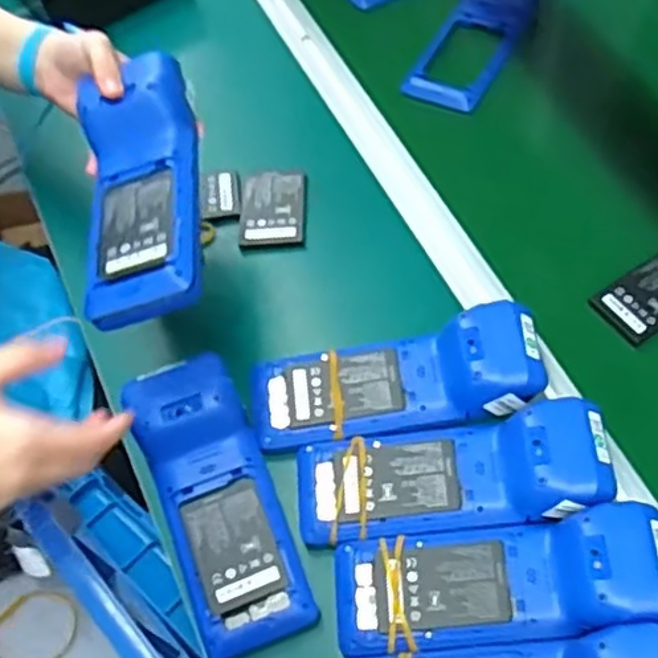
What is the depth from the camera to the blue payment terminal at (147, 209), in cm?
58.0
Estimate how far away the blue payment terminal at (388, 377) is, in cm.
62.7
